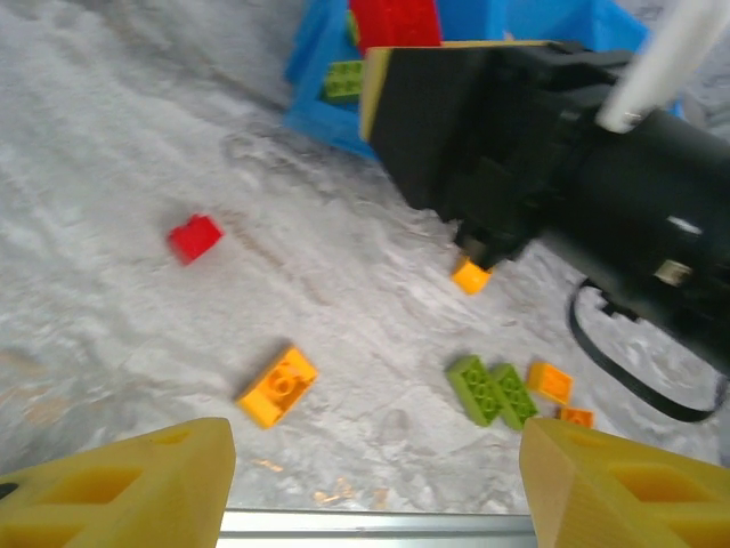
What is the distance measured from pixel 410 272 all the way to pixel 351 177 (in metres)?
0.107

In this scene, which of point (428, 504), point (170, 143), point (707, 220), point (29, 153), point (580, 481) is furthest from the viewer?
point (428, 504)

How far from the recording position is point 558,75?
128 mm

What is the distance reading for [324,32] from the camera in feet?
1.013

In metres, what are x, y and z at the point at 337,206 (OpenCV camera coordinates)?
(-0.031, -0.063, 0.409)

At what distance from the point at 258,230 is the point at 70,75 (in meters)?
0.169

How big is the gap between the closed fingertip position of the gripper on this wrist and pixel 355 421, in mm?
309

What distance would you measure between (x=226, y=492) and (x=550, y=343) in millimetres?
498

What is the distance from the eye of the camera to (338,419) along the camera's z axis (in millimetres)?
380

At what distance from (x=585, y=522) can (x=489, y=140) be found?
0.110 metres

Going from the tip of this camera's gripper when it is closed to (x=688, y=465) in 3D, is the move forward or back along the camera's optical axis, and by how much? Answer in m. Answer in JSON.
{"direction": "back", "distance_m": 0.025}

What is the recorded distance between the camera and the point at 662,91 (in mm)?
122

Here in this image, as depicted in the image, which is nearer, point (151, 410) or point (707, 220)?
point (707, 220)

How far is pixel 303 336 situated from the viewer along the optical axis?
0.376m

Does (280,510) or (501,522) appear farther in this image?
(501,522)

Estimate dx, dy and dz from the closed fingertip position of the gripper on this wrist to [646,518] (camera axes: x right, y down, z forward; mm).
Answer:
(33, -5, -38)

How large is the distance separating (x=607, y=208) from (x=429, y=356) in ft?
1.055

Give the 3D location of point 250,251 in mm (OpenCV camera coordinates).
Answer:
(-97, -19, 363)

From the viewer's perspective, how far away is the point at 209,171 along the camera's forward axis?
356 mm

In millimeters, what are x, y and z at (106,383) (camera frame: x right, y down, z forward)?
(-179, 73, 300)

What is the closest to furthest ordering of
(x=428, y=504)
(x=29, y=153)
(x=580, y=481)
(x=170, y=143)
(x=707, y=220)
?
1. (x=580, y=481)
2. (x=707, y=220)
3. (x=29, y=153)
4. (x=170, y=143)
5. (x=428, y=504)

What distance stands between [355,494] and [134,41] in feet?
1.329

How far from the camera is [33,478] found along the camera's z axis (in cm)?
6.5

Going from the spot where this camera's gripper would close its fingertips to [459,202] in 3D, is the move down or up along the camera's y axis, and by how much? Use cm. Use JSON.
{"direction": "up", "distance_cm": 5.9}

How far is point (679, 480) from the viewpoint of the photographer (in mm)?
67

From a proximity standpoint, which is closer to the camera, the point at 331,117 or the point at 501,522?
the point at 331,117

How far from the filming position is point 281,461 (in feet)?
1.152
